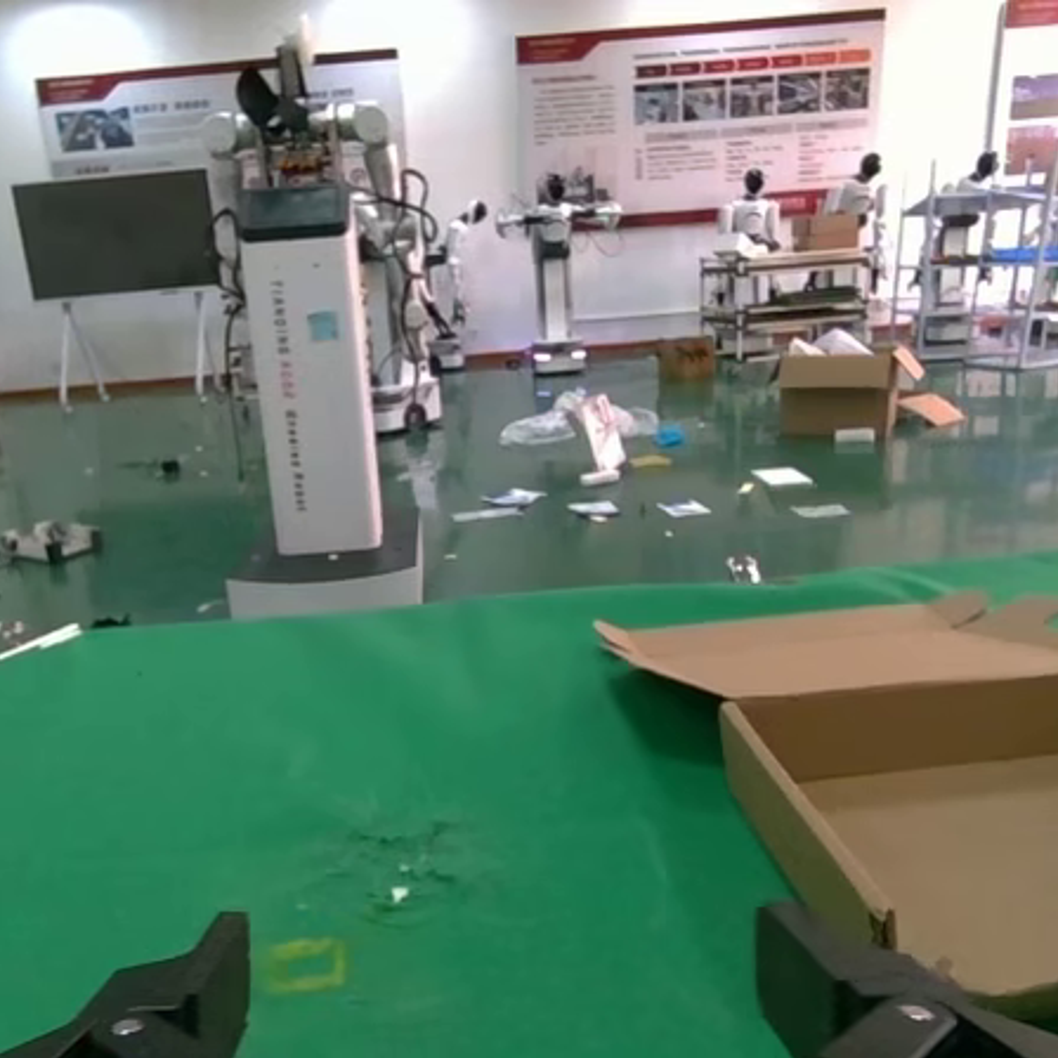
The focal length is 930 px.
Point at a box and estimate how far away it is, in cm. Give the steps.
Position in the image: (813, 234)
Edge pixels: (794, 234), (858, 231)
Size in the image = √((858 - 794)² + (234 - 231)²) = 64 px
Real size ≈ 36.6 cm
Distance = focal length · real size / size in the image = 930 · 36.6 / 64 = 531.8 cm
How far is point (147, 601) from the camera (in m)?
3.118
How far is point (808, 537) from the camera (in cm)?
314.8
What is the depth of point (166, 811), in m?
0.543
